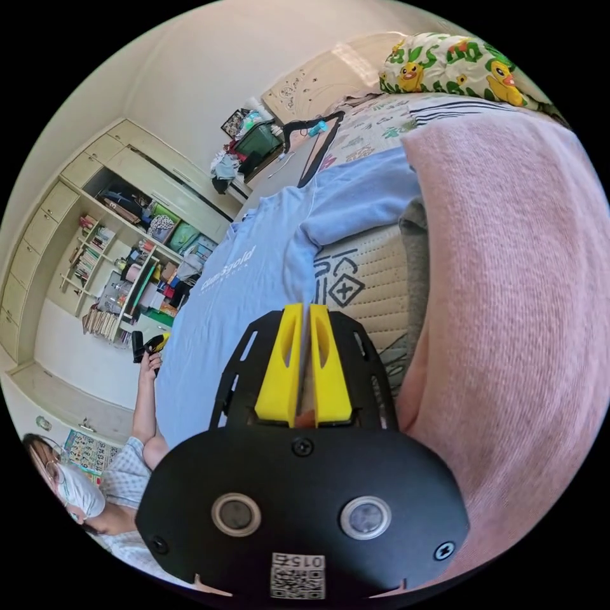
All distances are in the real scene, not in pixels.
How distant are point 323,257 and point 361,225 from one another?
7.1cm

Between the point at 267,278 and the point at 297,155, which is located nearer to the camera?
the point at 267,278

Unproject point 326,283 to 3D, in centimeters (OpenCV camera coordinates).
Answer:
(2.8, -3.5, 23.0)

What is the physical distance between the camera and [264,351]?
0.084m

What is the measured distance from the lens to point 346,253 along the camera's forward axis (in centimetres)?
22.8

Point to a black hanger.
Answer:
(325, 149)

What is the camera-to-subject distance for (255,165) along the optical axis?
1704 mm

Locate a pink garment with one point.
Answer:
(508, 286)

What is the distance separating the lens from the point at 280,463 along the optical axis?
0.040 meters

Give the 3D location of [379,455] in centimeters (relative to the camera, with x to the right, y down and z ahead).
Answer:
(2.2, 4.4, 4.1)

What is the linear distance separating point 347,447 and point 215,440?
0.137 ft

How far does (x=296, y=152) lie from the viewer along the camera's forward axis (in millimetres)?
896

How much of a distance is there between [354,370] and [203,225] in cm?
320.6

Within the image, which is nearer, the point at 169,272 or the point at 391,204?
the point at 391,204

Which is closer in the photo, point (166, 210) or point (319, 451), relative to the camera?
point (319, 451)

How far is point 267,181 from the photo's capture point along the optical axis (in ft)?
2.902

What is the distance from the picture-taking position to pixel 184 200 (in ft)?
7.016

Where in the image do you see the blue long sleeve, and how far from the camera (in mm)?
[254,267], 352 mm

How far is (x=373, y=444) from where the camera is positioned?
4.4 centimetres

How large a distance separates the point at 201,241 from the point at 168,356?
104.00 inches
